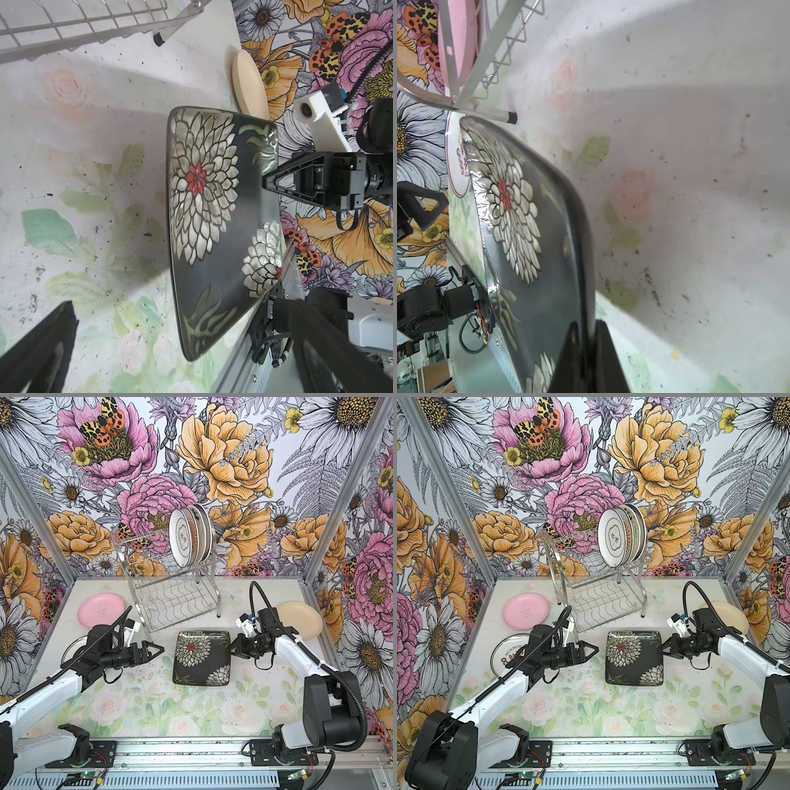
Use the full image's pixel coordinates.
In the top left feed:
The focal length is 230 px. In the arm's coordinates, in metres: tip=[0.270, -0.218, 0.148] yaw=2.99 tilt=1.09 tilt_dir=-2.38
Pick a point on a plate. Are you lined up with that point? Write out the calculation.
Plate: at (205, 201)
Spot straight below the gripper: (48, 294)
Offset right in the image ≈ 0.082 m
Offset up in the image ≈ 0.070 m
Image right, in the arm's axes = (cos(yaw), sin(yaw)) = (cos(2.99), sin(2.99)) = (-0.989, 0.151)
Image up, in the arm's axes = (-sin(yaw), cos(yaw)) = (-0.151, -0.989)
Move = offset right × image right + offset up × image up = 0.082 × (-0.989, 0.151) + 0.070 × (-0.151, -0.989) = (-0.092, -0.057) m
Target = tip + move = (0.270, -0.218) + (-0.092, -0.057) = (0.178, -0.275) m
Length of the move = √((-0.092)² + (-0.057)²) = 0.108 m
Lined up (within 0.02 m)? 0.108 ≥ 0.02, so no
